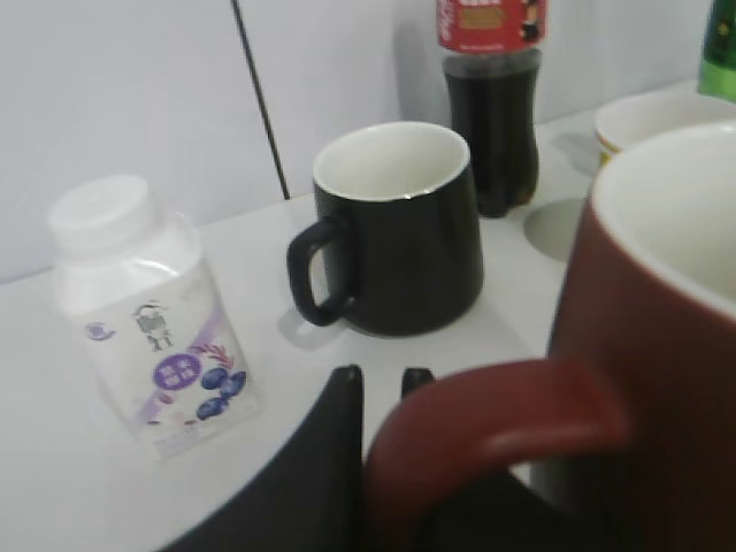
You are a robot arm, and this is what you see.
> What depth does the camera see the bottle seen at [133, 282] at?
Along the camera's viewing axis, the bottle seen at [133, 282] is 21.4 cm out.
> The bottle seen at [133, 282], length end to end?
The longest measurement of the bottle seen at [133, 282] is around 12.4 cm.
